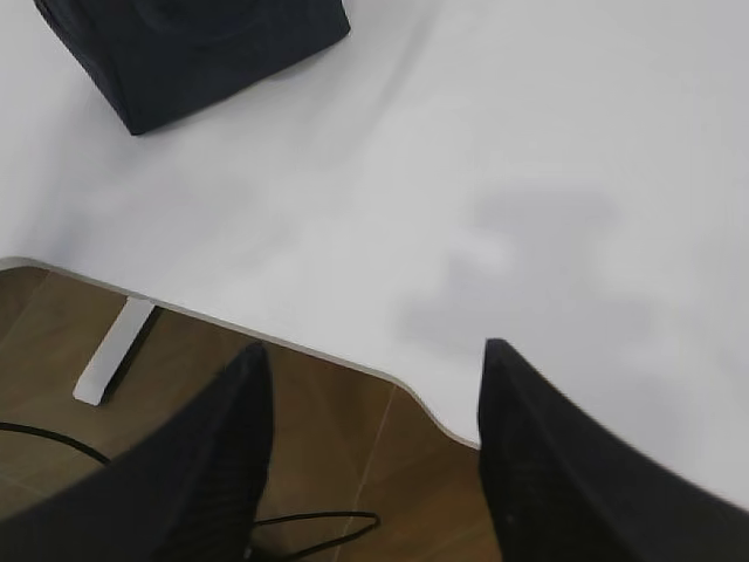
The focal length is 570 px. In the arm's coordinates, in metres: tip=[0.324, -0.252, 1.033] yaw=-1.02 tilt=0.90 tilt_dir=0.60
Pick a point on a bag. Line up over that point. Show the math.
Bag: at (162, 59)
Going straight down, the gripper lands at: (399, 536)
Error right in the image ≈ -0.183 m
Error up in the image ≈ 0.341 m
Image right, in the arm's axes = (cos(yaw), sin(yaw)) = (cos(-1.02), sin(-1.02)) = (0.523, -0.852)
Image up, in the arm's axes = (-sin(yaw), cos(yaw)) = (0.852, 0.523)
Move = error right × image right + error up × image up = -0.183 × (0.523, -0.852) + 0.341 × (0.852, 0.523) = (0.195, 0.334) m
New position = tip + move = (0.324, -0.252) + (0.195, 0.334) = (0.519, 0.082) m
Length of the move = √(0.195² + 0.334²) = 0.387 m
Lined up before moving (within 0.02 m)? 0.387 ≥ 0.02, so no
